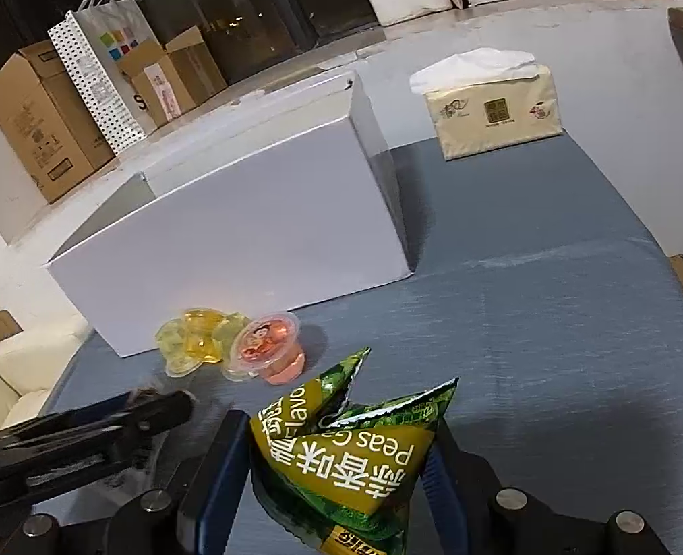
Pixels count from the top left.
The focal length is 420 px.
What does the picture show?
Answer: A gripper holds a green and yellow snack bag over a table with a blue-grey cover, where there are jelly cups, a white box and a pack of tissues.
Along the camera's depth axis, how much farther is the tissue pack near (x=496, y=108) than the green pea snack bag near (x=358, y=469) in cm?
Answer: My estimate is 28 cm.
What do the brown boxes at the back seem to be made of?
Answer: Cardboard
how far is the tissue pack near (x=496, y=108) from the white box near (x=243, y=226) in real life
[cm]
Answer: Roughly 28 cm in a straight line.
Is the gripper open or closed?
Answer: Partly open, gripping something
